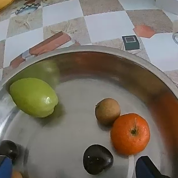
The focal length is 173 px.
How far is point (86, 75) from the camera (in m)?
0.193
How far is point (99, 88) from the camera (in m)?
0.190
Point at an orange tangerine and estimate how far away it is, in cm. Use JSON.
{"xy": [130, 134], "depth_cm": 13.9}
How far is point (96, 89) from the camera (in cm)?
19.0
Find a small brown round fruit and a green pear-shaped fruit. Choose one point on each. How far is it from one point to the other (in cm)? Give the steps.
Small brown round fruit: pixel (107, 110), depth ≈ 15.8 cm
Green pear-shaped fruit: pixel (33, 98), depth ≈ 16.9 cm
Offset across the image ≈ 7.2 cm
Depth offset = 16.9 - 15.8 = 1.1 cm
Straight-line distance = √(offset across the image² + depth offset²) = √(7.2² + 1.1²) = 7.3 cm
